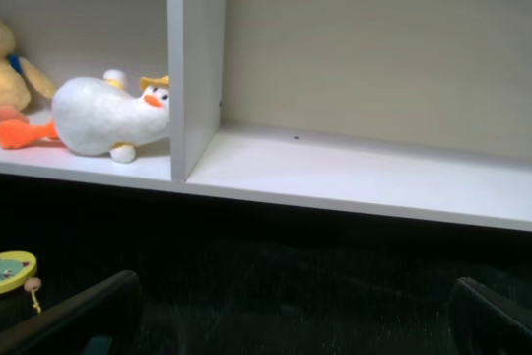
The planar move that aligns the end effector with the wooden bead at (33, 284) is 232 millimetres to the left and 139 millimetres down.
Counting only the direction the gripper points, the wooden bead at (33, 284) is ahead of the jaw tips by 126 millimetres.
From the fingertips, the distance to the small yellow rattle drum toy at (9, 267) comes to 318 millimetres.
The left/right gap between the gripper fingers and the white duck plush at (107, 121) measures 178 millimetres to the left.
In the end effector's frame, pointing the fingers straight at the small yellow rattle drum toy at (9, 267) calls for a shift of 257 millimetres to the left and 129 millimetres down.
